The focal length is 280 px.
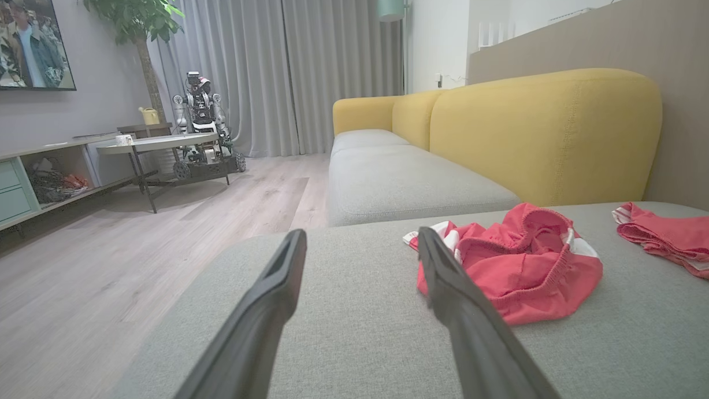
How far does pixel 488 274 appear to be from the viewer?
1.121ft

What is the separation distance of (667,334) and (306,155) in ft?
12.125

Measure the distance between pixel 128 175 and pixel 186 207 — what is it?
0.747 m

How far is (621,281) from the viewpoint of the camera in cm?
34.9

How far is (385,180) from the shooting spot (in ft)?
3.150

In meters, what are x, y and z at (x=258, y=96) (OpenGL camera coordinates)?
(-1.307, 1.385, -3.796)

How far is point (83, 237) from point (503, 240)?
2182 millimetres

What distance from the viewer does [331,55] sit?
145.00 inches

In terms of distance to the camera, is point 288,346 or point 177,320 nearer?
point 288,346

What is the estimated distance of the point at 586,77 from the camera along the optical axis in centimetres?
68.8

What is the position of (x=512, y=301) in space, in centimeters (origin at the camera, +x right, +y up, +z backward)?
(17.4, -11.3, -31.2)

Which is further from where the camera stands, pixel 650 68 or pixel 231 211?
pixel 231 211

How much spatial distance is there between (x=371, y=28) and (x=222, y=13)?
1899 mm

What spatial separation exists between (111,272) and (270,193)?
1.124 m

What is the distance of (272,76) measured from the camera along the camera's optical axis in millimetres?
3726

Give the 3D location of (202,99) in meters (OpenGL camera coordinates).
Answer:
(-1.480, 0.975, -2.723)

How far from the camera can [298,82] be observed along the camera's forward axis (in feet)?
12.370

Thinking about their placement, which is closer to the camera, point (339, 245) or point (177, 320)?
point (177, 320)

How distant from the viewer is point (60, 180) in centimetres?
185.8

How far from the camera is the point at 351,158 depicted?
1.395 meters

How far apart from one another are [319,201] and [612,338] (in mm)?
1721

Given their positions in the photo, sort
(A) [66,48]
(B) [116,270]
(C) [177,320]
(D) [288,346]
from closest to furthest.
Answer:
(D) [288,346], (C) [177,320], (B) [116,270], (A) [66,48]

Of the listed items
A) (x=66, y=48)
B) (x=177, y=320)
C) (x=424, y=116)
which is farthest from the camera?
(x=66, y=48)
